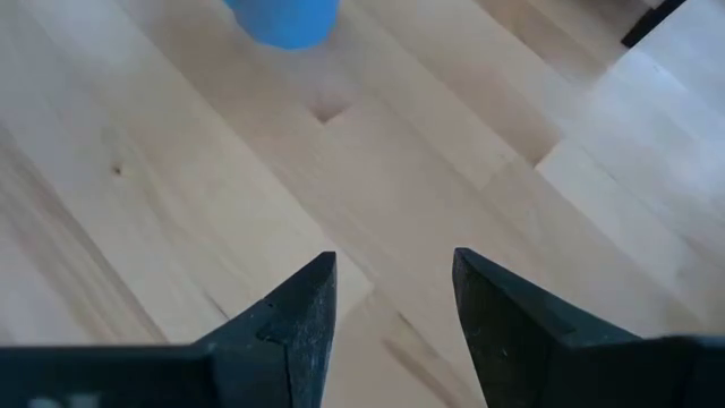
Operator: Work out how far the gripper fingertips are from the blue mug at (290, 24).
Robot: Roughly 20 cm.
